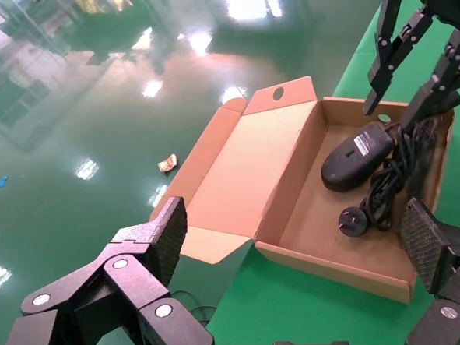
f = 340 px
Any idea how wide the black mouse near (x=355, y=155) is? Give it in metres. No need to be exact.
Roughly 0.05 metres.

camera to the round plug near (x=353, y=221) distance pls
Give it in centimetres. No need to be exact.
Somewhere near 40 centimetres.

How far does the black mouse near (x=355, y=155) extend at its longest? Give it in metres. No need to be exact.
Probably 0.10 metres.

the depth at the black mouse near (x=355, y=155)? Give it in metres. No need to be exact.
Approximately 0.42 metres.

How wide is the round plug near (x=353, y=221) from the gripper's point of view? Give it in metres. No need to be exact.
Probably around 0.04 metres.

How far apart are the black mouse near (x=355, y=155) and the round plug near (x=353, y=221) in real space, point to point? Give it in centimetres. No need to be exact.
~8 centimetres

